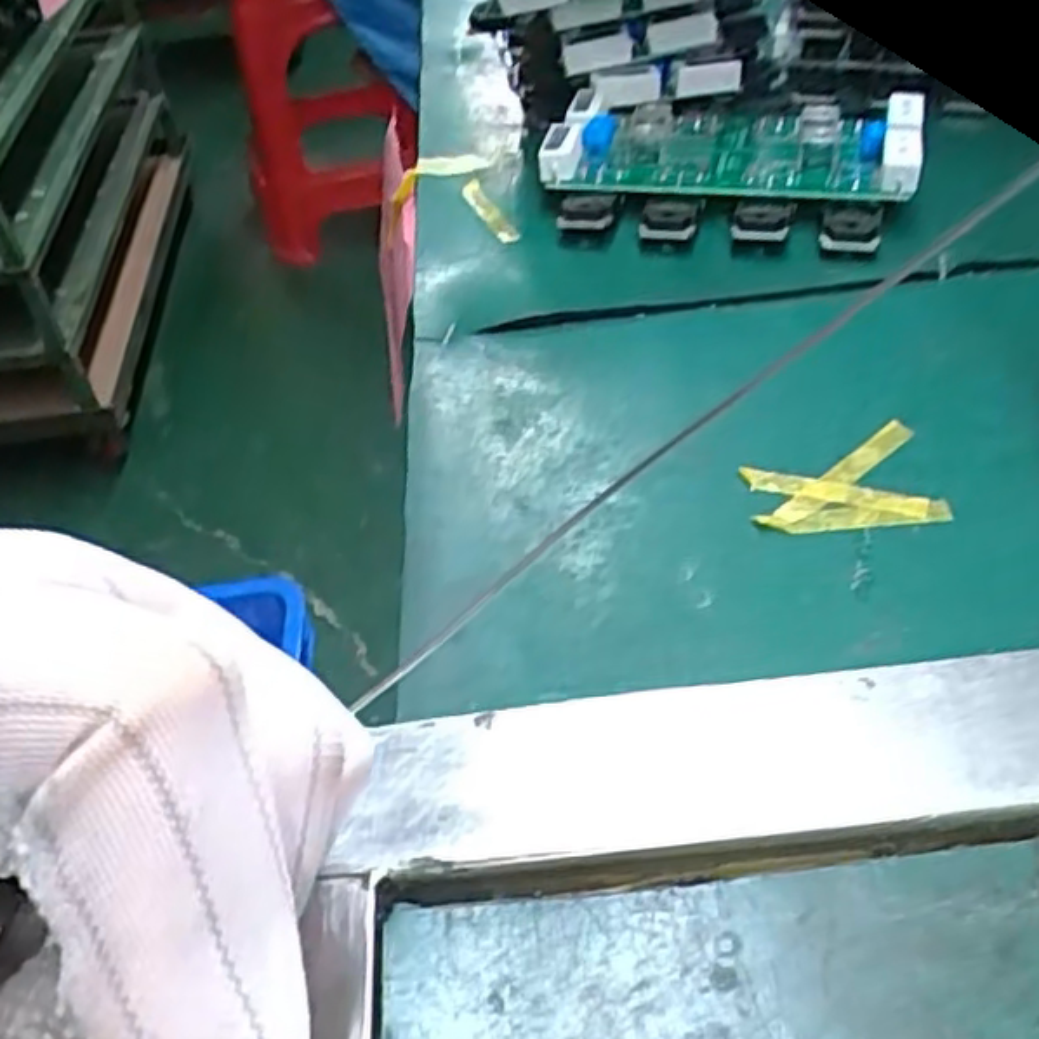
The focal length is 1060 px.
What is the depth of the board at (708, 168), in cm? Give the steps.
Edge pixels: (537, 171), (922, 171)
Physical size ≈ 11.4 cm
Apparent size = 922 - 537 = 385 px
Depth = focal length * physical size / apparent size = 1060 * 11.4 / 385 = 31.4 cm
